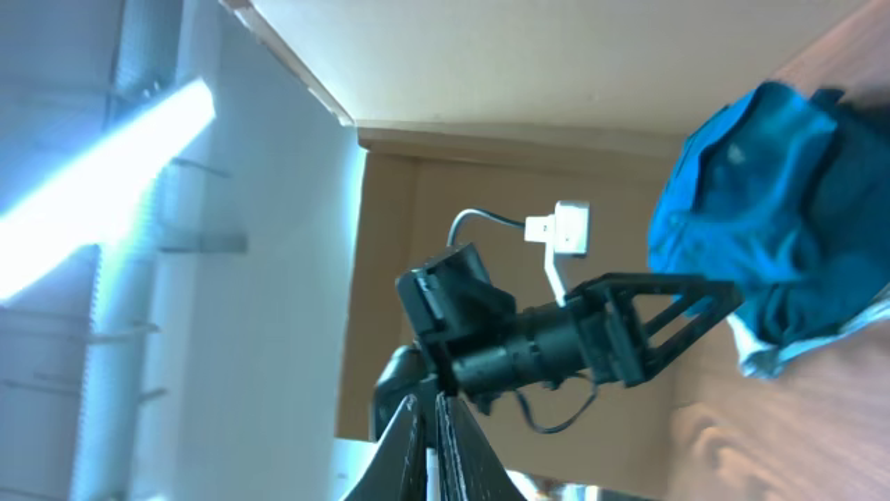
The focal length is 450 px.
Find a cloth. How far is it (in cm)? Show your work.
Position in the image: (773, 203)
Edges: (701, 128), (864, 307)
Size in pixels = √((864 − 701)² + (307 − 128)²) = 242 px
Actual size ≈ 24.2 cm
Distance = focal length × actual size ÷ size in pixels = 450 × 24.2 ÷ 242 = 45.0 cm
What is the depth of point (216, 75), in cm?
291.6
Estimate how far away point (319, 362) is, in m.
2.952
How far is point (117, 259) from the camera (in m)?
2.378
